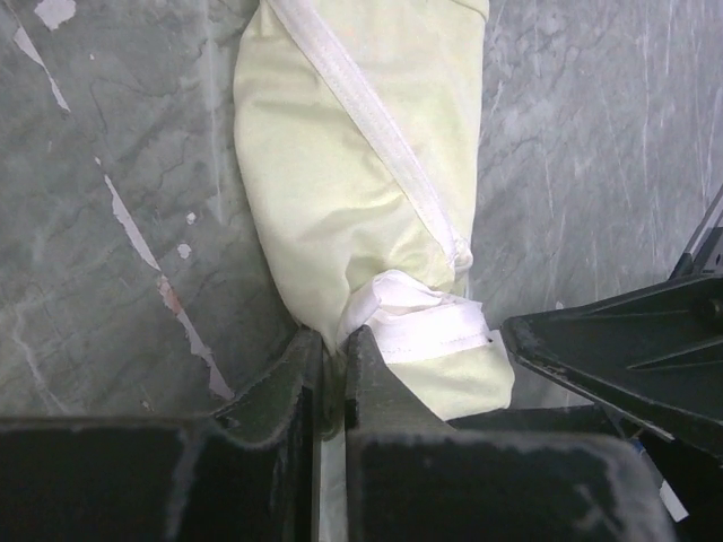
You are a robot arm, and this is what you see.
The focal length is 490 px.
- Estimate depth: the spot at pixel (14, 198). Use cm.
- 10.3 cm from the camera.
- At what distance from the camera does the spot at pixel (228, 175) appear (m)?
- It's 0.136 m away.
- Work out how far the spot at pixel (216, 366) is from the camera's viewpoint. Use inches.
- Depth: 5.3 in.
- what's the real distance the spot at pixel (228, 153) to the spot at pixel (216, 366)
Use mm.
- 59 mm
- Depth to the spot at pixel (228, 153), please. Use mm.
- The camera is 136 mm from the spot at pixel (228, 153).
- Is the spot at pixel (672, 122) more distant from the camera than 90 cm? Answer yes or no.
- no
